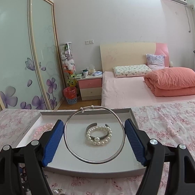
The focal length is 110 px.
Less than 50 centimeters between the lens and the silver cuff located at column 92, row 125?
Yes
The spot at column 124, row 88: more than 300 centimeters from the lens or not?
No
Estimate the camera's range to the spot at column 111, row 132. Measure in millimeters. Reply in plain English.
The distance from the camera to the spot at column 111, row 132 is 266 millimeters.
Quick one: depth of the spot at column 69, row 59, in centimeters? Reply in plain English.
From the viewpoint of this photo, the spot at column 69, row 59 is 194.4 centimeters away.
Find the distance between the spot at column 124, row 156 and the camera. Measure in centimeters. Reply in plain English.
The distance from the camera to the spot at column 124, row 156 is 20.7 centimeters.
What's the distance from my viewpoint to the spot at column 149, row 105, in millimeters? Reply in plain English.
Along the camera's viewing axis, the spot at column 149, row 105 is 923 millimeters out.
